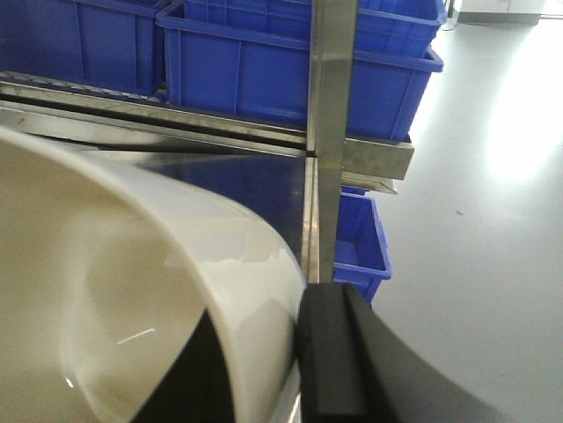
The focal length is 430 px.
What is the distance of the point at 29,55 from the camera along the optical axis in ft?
2.650

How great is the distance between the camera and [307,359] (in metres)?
0.091

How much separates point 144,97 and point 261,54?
0.260 m

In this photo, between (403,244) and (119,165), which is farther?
(403,244)

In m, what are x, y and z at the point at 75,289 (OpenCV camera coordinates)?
(-0.079, 0.036, 0.167)

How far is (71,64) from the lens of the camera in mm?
815

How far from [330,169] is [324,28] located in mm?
232

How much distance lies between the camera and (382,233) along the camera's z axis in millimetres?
1257

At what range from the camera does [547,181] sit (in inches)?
81.71

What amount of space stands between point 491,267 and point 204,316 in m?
1.684

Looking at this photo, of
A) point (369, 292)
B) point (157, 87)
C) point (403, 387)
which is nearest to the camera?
point (403, 387)

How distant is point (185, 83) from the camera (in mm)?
766

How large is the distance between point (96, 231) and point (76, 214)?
0.011 metres

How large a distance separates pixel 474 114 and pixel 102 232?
9.636ft

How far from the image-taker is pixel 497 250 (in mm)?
1645

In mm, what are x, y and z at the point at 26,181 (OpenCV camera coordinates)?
(-77, -5, 133)

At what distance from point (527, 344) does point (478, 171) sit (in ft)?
3.463

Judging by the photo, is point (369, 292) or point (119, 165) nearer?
point (119, 165)

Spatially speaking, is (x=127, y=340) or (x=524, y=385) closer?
(x=127, y=340)

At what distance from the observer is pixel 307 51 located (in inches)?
28.01

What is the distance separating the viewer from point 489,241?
1696 mm

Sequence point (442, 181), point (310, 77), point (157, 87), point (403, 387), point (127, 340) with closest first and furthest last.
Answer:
point (403, 387), point (127, 340), point (310, 77), point (157, 87), point (442, 181)

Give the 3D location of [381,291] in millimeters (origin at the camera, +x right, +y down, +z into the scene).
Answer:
(335, 319, 1468)
